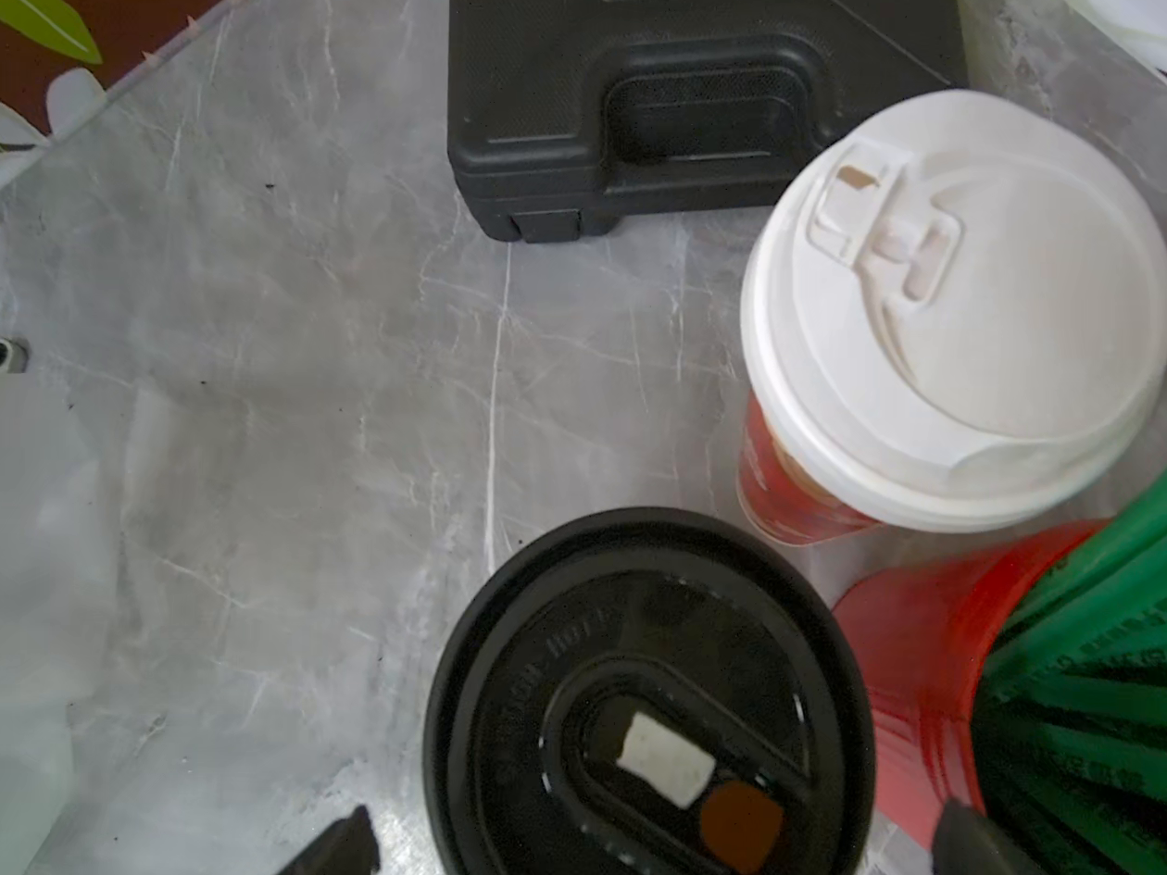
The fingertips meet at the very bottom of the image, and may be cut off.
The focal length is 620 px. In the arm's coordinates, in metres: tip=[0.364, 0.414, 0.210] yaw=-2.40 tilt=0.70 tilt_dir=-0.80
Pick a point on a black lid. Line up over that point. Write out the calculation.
Black lid: pixel (649, 762)
Going straight down, the gripper lands at: (644, 826)
Error right in the picture ≈ 0.001 m
Error up in the picture ≈ 0.010 m
Picture right, in the arm's axes = (cos(yaw), sin(yaw)) = (cos(-2.40), sin(-2.40)) = (-0.737, -0.675)
Picture up, in the arm's axes = (-sin(yaw), cos(yaw)) = (0.675, -0.737)
Move = error right × picture right + error up × picture up = 0.001 × (-0.737, -0.675) + 0.010 × (0.675, -0.737) = (0.006, -0.008) m
Target = tip + move = (0.364, 0.414) + (0.006, -0.008) = (0.370, 0.406) m
Distance to move = √(0.006² + (-0.008)²) = 0.010 m
Already lined up (within 0.02 m)? 0.010 < 0.02, so yes
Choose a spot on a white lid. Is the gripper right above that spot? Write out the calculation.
White lid: pixel (958, 308)
Going straight down, the gripper lands at: (644, 826)
Error right in the picture ≈ 0.064 m
Error up in the picture ≈ 0.092 m
Picture right, in the arm's axes = (cos(yaw), sin(yaw)) = (cos(-2.40), sin(-2.40)) = (-0.737, -0.675)
Picture up, in the arm's axes = (-sin(yaw), cos(yaw)) = (0.675, -0.737)
Move = error right × picture right + error up × picture up = 0.064 × (-0.737, -0.675) + 0.092 × (0.675, -0.737) = (0.015, -0.111) m
Target = tip + move = (0.364, 0.414) + (0.015, -0.111) = (0.379, 0.303) m
Distance to move = √(0.015² + (-0.111)²) = 0.112 m
Lined up (within 0.02 m)? 0.112 ≥ 0.02, so no
